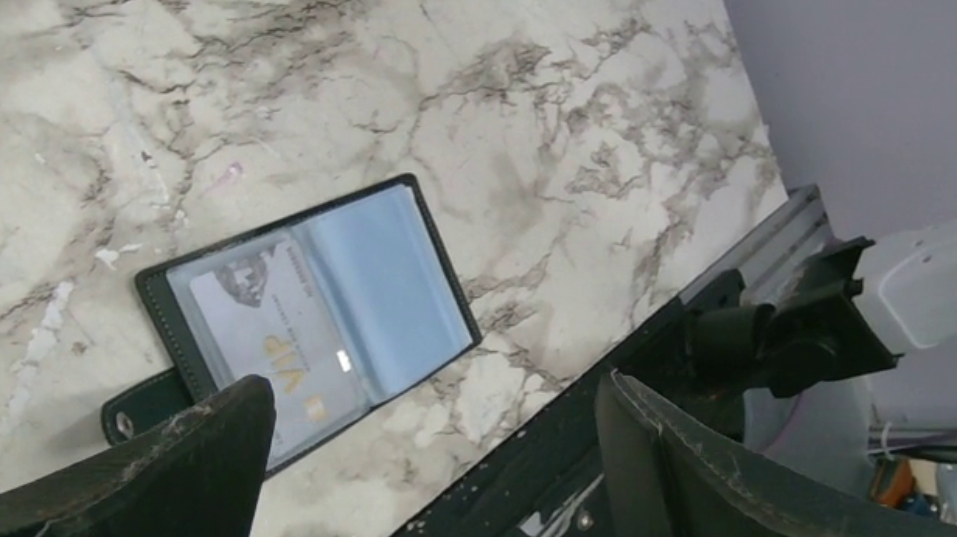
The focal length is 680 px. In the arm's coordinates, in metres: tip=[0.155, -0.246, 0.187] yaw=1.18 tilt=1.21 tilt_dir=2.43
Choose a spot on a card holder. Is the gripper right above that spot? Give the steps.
Card holder: at (320, 304)
Going straight down, the gripper lands at: (181, 419)
Error right in the image ≈ 0.056 m
Error up in the image ≈ 0.055 m
Image right, in the arm's axes = (cos(yaw), sin(yaw)) = (cos(1.18), sin(1.18)) = (0.381, 0.925)
Image up, in the arm's axes = (-sin(yaw), cos(yaw)) = (-0.925, 0.381)
Move = error right × image right + error up × image up = 0.056 × (0.381, 0.925) + 0.055 × (-0.925, 0.381) = (-0.030, 0.073) m
Goal = tip + move = (0.155, -0.246) + (-0.030, 0.073) = (0.125, -0.173) m
Length of the move = √((-0.030)² + 0.073²) = 0.079 m
Lined up (within 0.02 m)? 0.079 ≥ 0.02, so no
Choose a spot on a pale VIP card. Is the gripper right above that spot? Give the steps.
Pale VIP card: at (257, 295)
Going straight down, the gripper lands at: (181, 419)
Error right in the image ≈ 0.025 m
Error up in the image ≈ 0.055 m
Image right, in the arm's axes = (cos(yaw), sin(yaw)) = (cos(1.18), sin(1.18)) = (0.381, 0.925)
Image up, in the arm's axes = (-sin(yaw), cos(yaw)) = (-0.925, 0.381)
Move = error right × image right + error up × image up = 0.025 × (0.381, 0.925) + 0.055 × (-0.925, 0.381) = (-0.041, 0.044) m
Goal = tip + move = (0.155, -0.246) + (-0.041, 0.044) = (0.114, -0.202) m
Length of the move = √((-0.041)² + 0.044²) = 0.060 m
Lined up (within 0.02 m)? 0.060 ≥ 0.02, so no
